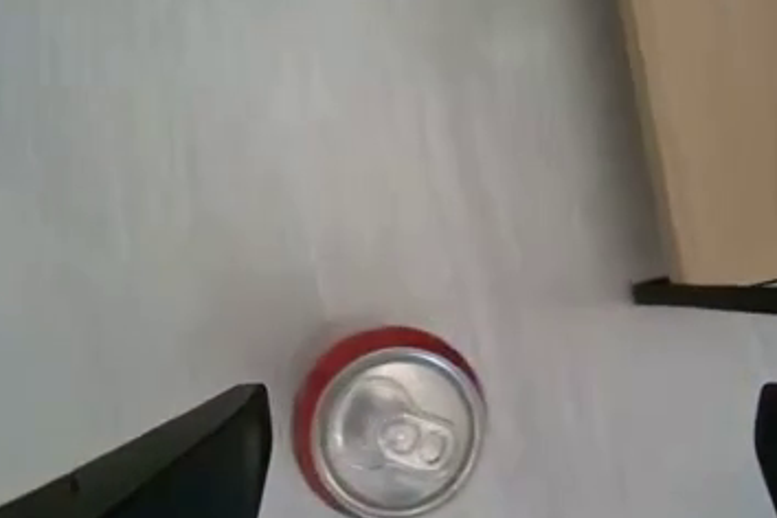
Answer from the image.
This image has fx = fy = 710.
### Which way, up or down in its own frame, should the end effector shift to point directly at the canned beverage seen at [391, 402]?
down

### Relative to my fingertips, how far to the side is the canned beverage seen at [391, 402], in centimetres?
left by 3.0 centimetres

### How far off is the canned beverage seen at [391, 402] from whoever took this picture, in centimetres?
approx. 22.2 centimetres

